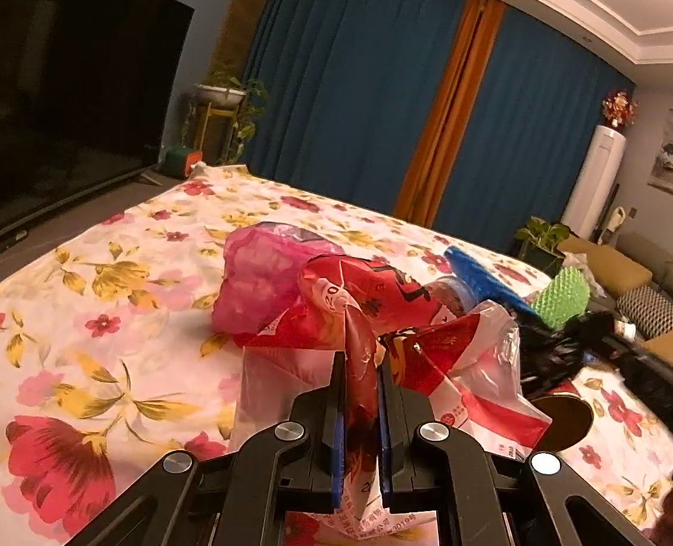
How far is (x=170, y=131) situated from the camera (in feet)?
6.09

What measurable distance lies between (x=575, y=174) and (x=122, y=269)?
12.186 ft

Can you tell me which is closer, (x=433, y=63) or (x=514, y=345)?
(x=514, y=345)

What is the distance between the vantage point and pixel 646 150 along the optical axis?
229.9 cm

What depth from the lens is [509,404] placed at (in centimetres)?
12.5

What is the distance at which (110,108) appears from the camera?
110.1 centimetres

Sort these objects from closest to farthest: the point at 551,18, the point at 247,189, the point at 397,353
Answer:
the point at 397,353, the point at 247,189, the point at 551,18

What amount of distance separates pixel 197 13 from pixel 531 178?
3036 millimetres

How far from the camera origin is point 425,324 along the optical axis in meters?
0.14

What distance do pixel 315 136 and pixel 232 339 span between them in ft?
9.71

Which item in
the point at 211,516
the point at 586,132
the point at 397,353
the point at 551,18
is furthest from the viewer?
the point at 586,132

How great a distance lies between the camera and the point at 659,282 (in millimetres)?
1827

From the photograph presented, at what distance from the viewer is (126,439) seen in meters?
0.17

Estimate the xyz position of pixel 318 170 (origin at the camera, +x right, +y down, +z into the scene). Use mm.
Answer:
(-162, -896, 3084)

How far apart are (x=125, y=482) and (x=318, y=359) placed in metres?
0.14

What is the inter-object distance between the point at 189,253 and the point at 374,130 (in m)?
2.85

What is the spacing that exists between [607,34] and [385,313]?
3637mm

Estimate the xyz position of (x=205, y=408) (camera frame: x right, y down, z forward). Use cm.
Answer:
(-8.7, 8.8, 21.5)

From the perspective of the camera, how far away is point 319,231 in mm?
569

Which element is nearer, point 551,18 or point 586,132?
point 551,18

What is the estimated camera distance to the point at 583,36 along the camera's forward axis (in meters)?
2.17

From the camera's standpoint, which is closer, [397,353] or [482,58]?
[397,353]

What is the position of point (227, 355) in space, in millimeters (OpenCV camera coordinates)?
(-85, 63, 267)
